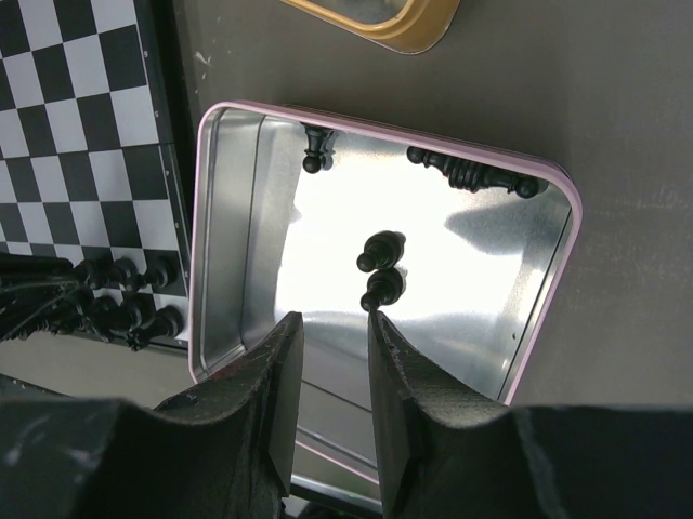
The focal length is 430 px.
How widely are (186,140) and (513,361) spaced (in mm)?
244

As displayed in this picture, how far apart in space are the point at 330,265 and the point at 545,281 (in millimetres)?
123

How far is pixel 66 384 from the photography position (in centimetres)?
45.2

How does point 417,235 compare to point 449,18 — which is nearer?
point 449,18

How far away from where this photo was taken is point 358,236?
25.3 centimetres

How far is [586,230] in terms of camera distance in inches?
8.06

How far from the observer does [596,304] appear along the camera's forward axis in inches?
8.35

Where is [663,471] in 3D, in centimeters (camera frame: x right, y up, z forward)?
(2.3, -1.5, 3.1)

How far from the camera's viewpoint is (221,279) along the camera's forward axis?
0.273m

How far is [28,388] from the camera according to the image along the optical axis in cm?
48.8

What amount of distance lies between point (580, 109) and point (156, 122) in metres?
0.243

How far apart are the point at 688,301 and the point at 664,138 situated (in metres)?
0.076

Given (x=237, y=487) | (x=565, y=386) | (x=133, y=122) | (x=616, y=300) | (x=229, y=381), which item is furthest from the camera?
(x=133, y=122)

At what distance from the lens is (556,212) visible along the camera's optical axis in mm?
204

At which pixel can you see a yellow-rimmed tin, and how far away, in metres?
(422,43), 0.201 metres

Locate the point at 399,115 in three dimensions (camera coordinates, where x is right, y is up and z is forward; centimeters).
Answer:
(2.8, 7.9, 22.7)

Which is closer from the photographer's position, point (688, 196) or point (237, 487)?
point (237, 487)

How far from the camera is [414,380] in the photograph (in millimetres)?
87
